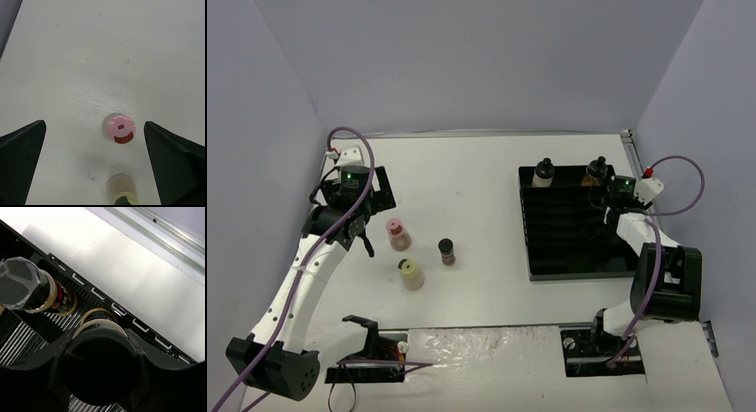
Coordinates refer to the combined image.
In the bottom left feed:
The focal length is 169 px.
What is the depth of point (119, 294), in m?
0.223
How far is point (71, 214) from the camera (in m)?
0.246
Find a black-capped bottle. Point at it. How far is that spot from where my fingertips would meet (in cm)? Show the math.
Where the fingertips would meet: at (100, 332), depth ≈ 14.9 cm
Black-capped bottle: at (101, 369), depth ≈ 8.2 cm
Forward = object depth - fingertip depth = 8.2 - 14.9 = -6.7 cm
Right of the fingertips ≈ 0.1 cm
Down from the fingertips ≈ 0.9 cm
Total distance = sqrt(forward^2 + right^2 + down^2) = sqrt((-6.7)^2 + 0.1^2 + 0.9^2) = 6.8 cm
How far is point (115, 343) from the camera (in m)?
0.083
